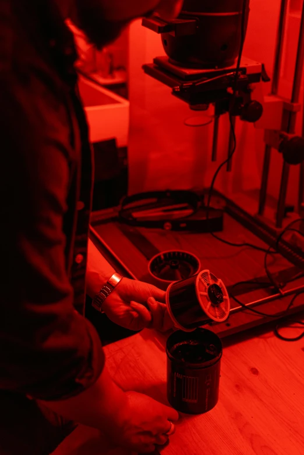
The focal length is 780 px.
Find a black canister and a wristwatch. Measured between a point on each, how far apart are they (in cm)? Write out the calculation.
Black canister: pixel (193, 370), depth ≈ 115.1 cm
Wristwatch: pixel (106, 292), depth ≈ 123.9 cm
Difference in the image plane ≈ 17.2 cm
Depth difference = 123.9 − 115.1 = 8.8 cm
Total distance = √(difference in the image plane² + depth difference²) = √(17.2² + 8.8²) = 19.3 cm
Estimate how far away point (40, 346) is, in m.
0.922
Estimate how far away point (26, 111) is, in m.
0.848
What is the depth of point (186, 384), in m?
1.176
